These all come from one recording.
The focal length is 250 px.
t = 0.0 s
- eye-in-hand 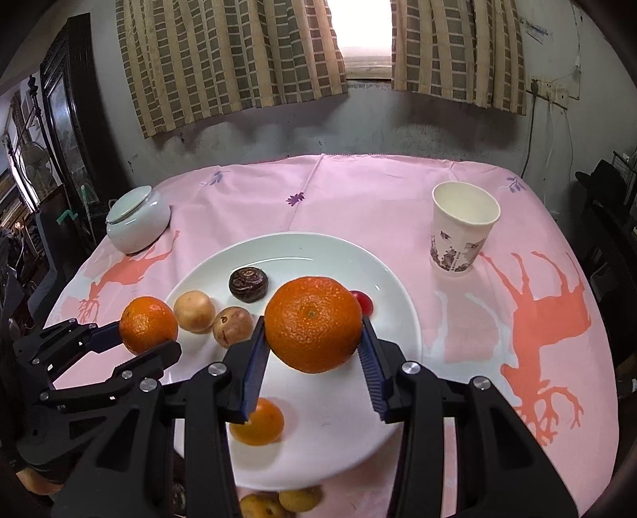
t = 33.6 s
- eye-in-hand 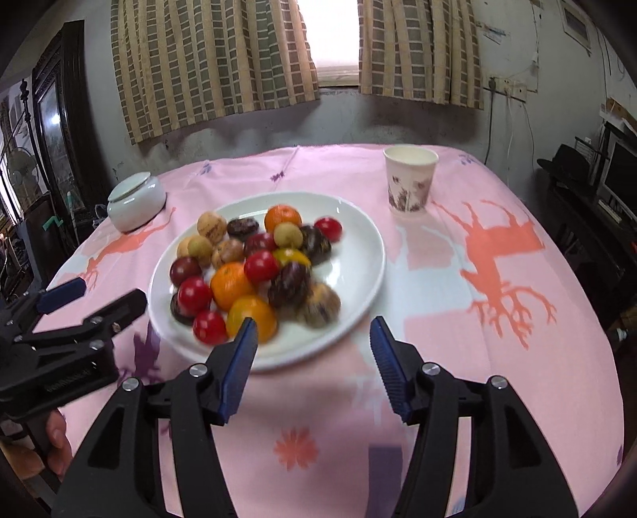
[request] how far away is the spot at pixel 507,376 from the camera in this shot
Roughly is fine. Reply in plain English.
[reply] Roughly 14 centimeters.
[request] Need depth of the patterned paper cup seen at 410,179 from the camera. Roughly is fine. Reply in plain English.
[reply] The camera is 27 centimeters from the patterned paper cup seen at 410,179.
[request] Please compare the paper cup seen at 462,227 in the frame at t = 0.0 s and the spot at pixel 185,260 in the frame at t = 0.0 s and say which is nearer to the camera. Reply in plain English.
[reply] The paper cup seen at 462,227 in the frame at t = 0.0 s is closest.
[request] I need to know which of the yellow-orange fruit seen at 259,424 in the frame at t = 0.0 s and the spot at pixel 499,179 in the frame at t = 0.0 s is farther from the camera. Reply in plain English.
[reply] The spot at pixel 499,179 in the frame at t = 0.0 s, by depth.
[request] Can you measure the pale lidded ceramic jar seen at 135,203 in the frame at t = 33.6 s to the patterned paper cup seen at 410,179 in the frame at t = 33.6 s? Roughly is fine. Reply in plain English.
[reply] My estimate is 46 centimeters.
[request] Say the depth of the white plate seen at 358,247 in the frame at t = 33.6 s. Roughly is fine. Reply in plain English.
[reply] Approximately 26 centimeters.
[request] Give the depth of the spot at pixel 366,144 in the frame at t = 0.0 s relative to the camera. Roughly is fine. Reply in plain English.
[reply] The depth is 83 centimeters.
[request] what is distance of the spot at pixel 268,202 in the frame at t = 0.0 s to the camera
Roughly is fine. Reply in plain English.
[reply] 38 centimeters from the camera.
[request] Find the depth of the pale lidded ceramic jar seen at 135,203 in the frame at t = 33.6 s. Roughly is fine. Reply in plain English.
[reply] 36 centimeters.
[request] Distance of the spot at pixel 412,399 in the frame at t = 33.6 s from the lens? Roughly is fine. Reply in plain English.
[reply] Approximately 7 centimeters.
